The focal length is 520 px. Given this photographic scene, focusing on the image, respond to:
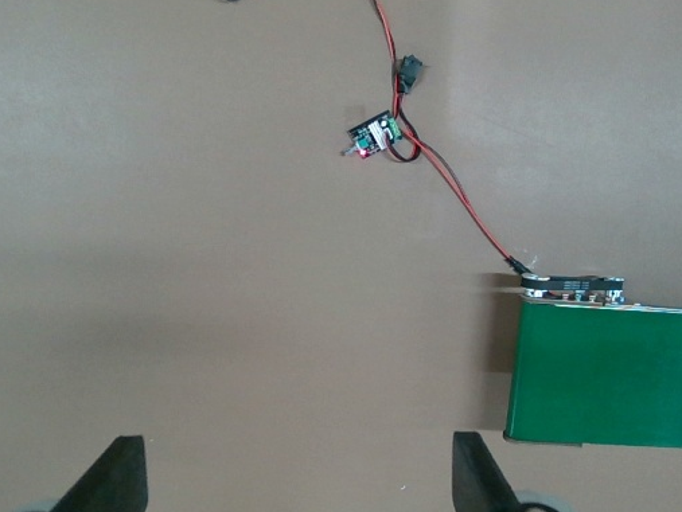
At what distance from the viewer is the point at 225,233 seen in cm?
58.0

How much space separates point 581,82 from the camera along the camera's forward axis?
1.870ft

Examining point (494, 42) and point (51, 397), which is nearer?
point (494, 42)

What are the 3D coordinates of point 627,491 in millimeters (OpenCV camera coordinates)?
(353, 290, 644)

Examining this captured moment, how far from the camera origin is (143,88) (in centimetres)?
55.3

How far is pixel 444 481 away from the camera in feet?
2.08

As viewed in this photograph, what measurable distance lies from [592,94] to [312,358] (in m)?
0.43

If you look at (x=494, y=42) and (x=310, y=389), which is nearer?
(x=494, y=42)

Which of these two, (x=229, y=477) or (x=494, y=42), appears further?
(x=229, y=477)

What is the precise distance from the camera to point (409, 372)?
612 millimetres

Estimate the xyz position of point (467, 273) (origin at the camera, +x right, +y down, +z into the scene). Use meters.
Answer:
(0.144, 0.020, 0.597)

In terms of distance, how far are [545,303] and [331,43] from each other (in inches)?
13.91

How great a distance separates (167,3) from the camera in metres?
0.54

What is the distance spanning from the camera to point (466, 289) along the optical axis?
23.61 inches

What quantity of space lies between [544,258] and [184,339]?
42.1 cm

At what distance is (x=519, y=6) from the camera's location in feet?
1.82

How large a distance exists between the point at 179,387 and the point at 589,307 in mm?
459

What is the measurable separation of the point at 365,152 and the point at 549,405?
33.2cm

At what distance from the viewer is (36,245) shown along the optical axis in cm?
57.3

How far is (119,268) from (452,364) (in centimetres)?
39.8

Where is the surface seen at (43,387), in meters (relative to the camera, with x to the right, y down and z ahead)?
(-0.344, 0.153, 0.597)
